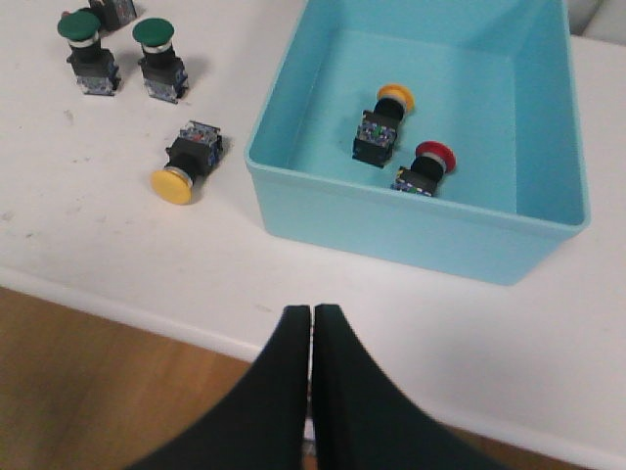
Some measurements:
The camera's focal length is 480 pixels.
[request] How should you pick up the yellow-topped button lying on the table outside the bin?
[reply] Grip it gently by its dark body and avoid pressing the yellow cap.
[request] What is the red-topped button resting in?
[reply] The light blue bin
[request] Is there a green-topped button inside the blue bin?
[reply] No, none in the bin
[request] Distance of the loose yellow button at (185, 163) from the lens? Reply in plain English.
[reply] By my estimate, the loose yellow button at (185, 163) is 42.9 centimeters from the camera.
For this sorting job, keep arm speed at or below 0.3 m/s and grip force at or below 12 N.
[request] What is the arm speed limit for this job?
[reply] 0.3 m/s
